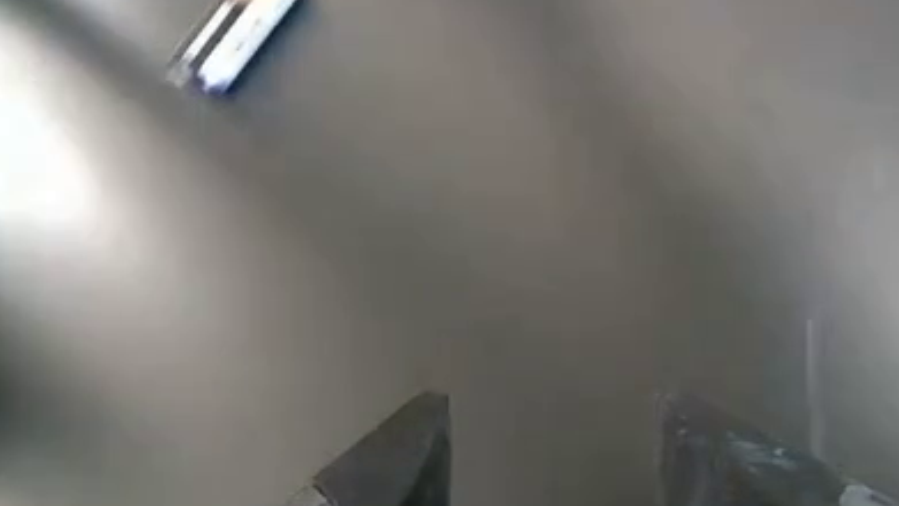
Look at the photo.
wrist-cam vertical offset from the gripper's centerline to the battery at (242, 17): 5.6 cm up
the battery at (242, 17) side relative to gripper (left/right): left
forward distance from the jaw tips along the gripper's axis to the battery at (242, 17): 16.0 cm
